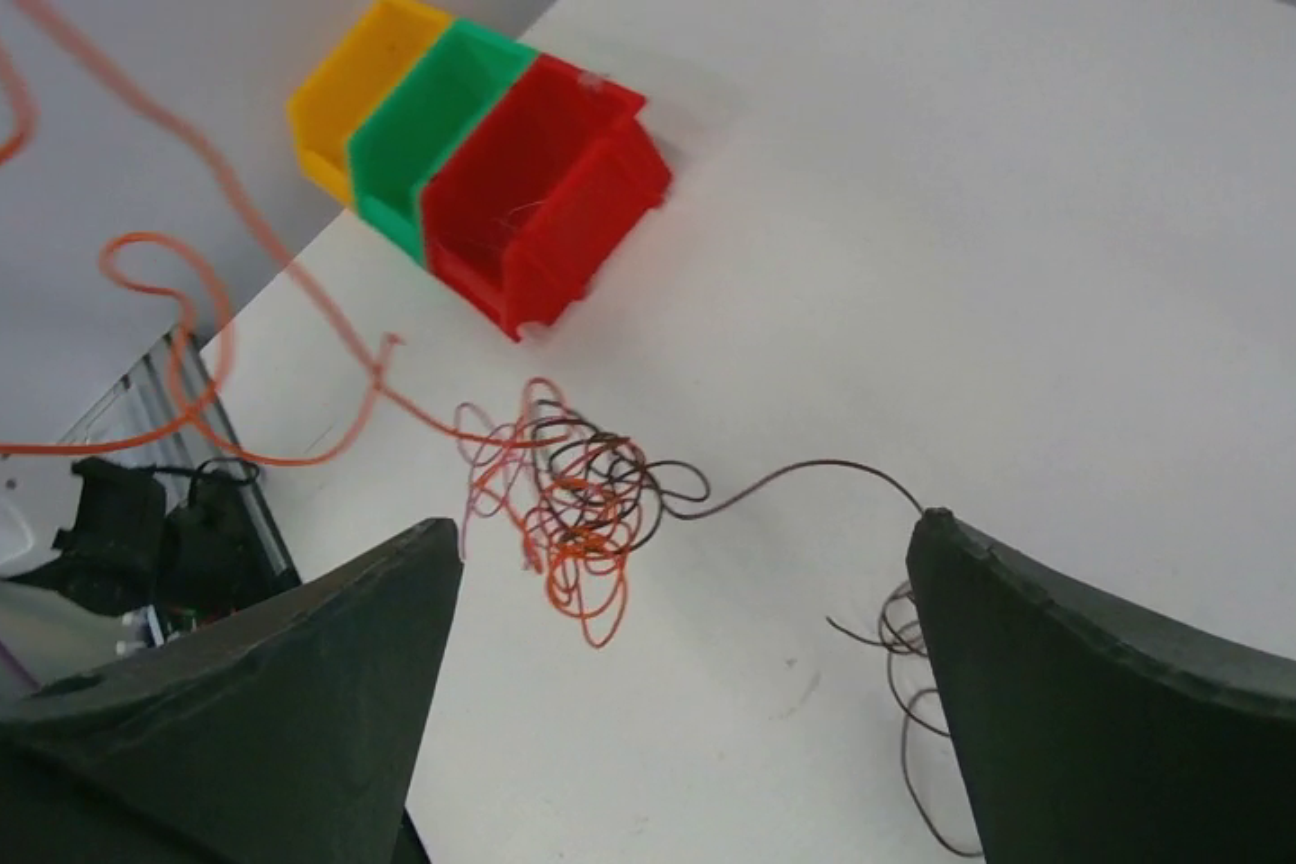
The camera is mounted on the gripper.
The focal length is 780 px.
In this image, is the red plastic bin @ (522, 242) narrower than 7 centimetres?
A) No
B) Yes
A)
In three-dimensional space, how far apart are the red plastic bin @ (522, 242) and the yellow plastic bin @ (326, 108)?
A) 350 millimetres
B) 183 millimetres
A)
